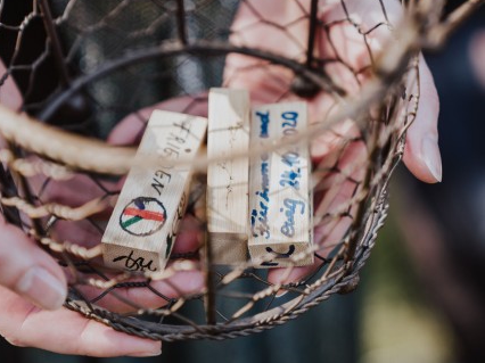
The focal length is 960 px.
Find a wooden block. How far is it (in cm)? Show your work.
Pixel: (229, 175)
Edges: (227, 89), (229, 262)
Size in pixels = √((229 - 227)² + (262 - 89)²) = 173 px
Actual size ≈ 6.2 cm
Distance from the camera = focal length × actual size / size in pixels = 960 × 6.2 / 173 = 34.4 cm
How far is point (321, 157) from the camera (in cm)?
38.6
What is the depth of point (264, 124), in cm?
36.7
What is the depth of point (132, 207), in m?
0.34
